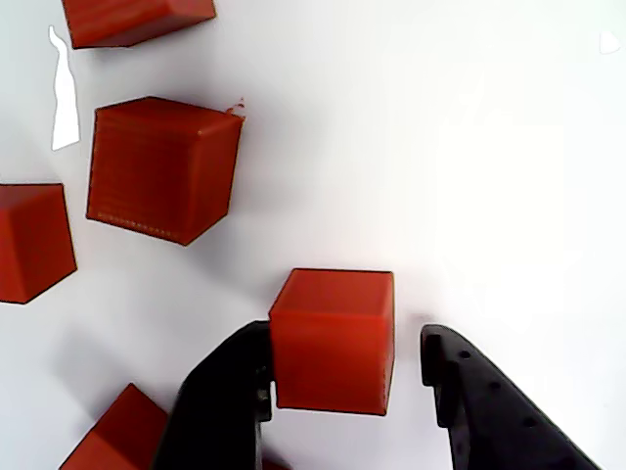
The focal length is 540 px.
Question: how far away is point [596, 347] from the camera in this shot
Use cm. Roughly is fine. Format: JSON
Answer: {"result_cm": 10}

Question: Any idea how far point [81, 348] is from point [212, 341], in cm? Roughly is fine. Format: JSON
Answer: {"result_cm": 4}

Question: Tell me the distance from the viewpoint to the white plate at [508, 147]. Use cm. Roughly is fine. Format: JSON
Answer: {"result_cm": 10}

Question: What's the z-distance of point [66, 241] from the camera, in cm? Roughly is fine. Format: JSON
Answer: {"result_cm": 11}

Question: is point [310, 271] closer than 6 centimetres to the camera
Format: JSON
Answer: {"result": false}

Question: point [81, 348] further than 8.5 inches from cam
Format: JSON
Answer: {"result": false}

